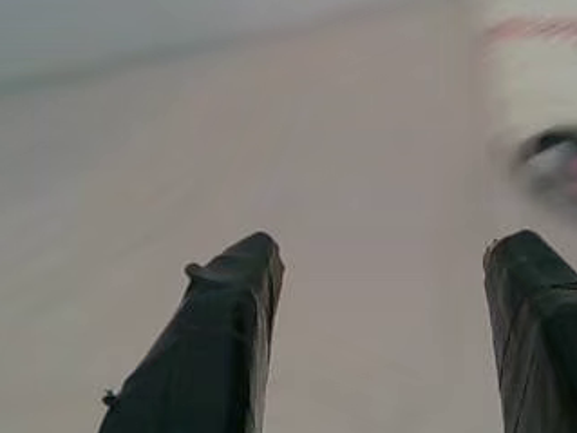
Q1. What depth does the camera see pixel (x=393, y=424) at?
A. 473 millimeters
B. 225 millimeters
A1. A

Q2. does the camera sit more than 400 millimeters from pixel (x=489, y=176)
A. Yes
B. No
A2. A

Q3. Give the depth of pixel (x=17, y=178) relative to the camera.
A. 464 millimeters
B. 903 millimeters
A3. B

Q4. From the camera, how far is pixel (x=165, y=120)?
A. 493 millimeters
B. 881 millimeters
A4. B

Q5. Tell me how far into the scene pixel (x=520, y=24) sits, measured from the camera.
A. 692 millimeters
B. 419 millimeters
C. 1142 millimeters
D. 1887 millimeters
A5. A

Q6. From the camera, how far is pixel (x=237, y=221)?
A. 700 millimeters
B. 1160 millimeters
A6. A

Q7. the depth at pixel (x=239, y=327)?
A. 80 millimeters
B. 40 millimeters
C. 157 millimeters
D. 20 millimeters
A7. A

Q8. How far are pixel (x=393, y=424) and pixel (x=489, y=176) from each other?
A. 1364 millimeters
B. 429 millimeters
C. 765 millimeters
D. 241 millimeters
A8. D

